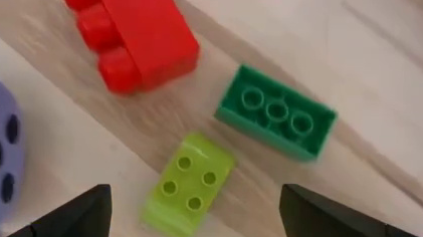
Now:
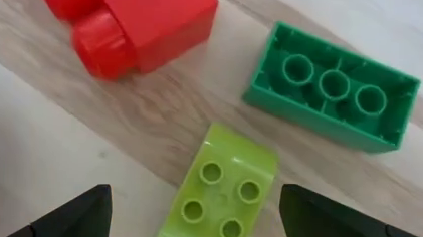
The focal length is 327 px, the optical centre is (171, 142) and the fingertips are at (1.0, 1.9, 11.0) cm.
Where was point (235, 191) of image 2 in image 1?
[199, 177]
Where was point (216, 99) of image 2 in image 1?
[196, 114]
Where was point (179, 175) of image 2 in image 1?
[163, 164]
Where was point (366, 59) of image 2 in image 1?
[300, 95]
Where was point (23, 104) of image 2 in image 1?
[58, 105]
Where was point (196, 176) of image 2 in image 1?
[174, 165]
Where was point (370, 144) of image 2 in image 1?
[298, 154]
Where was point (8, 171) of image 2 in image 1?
[43, 151]
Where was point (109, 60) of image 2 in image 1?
[122, 81]
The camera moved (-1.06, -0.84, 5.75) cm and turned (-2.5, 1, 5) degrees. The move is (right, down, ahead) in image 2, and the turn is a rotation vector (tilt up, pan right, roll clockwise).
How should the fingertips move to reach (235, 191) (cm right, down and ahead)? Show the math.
In image 1: (199, 177)
Lens distortion: small
Corrected for the turn = (199, 177) rotated by (2.5, -1, -5) degrees = (195, 160)
Disparity in x = 195 - 235 = -40 px
Pixels from centre = 195 - 171 = 24 px
Depth = (focal length * move right - pixels from centre * move ahead) / disparity = (327 * (-1.06) - 24 * 5.75) / (-40) = (-346.62 - 138) / (-40) = -484.62 / (-40) = 12.1 cm
Right of the camera = (x - centre x) * depth / focal length = (235 - 171) * 12.1 / 327 = 2.4 cm
Down from the camera = (y - centre y) * depth / focal length = (191 - 142) * 12.1 / 327 = 1.8 cm
Offset = (right, down, depth) - fingertips = (2.4, 1.8, 12.1) - (1.0, 1.9, 11.0) = (1.4, -0.1, 1.1) cm
Between the fingers? maybe
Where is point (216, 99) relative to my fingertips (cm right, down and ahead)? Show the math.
In image 1: (196, 114)
Lens distortion: small
Corrected for the turn = (196, 114) rotated by (2.5, -1, -5) degrees = (187, 98)
Disparity in x = 187 - 216 = -29 px
Pixels from centre = 187 - 171 = 16 px
Depth = (focal length * move right - pixels from centre * move ahead) / disparity = (327 * (-1.06) - 16 * 5.75) / (-29) = (-346.62 - 92) / (-29) = -438.62 / (-29) = 15.1 cm
Right of the camera = (x - centre x) * depth / focal length = (216 - 171) * 15.1 / 327 = 2.1 cm
Down from the camera = (y - centre y) * depth / focal length = (99 - 142) * 15.1 / 327 = -2.0 cm
Offset = (right, down, depth) - fingertips = (2.1, -2.0, 15.1) - (1.0, 1.9, 11.0) = (1.1, -3.9, 4.1) cm
Between the fingers? no
